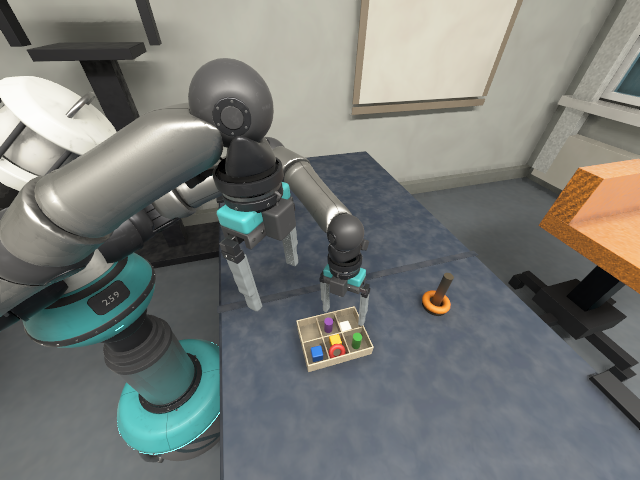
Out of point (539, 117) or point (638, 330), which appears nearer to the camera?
point (638, 330)

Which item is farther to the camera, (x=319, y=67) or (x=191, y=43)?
(x=319, y=67)

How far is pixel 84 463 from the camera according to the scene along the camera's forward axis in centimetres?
103.6

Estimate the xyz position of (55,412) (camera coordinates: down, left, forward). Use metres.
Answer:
(0.757, 1.160, 1.164)

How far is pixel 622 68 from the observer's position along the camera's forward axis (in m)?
2.010

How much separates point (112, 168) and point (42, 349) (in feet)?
6.009

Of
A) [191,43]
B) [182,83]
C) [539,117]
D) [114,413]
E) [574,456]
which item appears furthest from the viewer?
[539,117]

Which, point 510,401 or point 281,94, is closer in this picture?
point 510,401

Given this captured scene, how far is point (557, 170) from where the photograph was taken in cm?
247.7

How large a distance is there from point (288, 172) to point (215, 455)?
117.7cm

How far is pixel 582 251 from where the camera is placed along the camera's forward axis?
112.3 centimetres

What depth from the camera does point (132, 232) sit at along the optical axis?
0.533 metres

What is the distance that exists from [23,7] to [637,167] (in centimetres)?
282.7

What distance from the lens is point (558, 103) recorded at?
2360 mm

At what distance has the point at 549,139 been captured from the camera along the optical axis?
8.189 ft

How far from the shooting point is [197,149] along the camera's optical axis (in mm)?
216

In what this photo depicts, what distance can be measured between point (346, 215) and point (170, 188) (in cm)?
30.0

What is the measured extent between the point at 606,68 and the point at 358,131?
6.385ft

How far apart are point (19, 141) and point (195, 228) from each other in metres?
1.816

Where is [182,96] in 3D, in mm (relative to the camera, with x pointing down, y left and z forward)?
(-888, 851, 1643)

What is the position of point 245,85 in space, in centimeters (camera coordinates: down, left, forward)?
(-11.7, 5.6, 20.1)

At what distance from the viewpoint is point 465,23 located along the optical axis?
5.770ft

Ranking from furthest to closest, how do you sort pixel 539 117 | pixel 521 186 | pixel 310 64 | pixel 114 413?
pixel 521 186, pixel 539 117, pixel 310 64, pixel 114 413
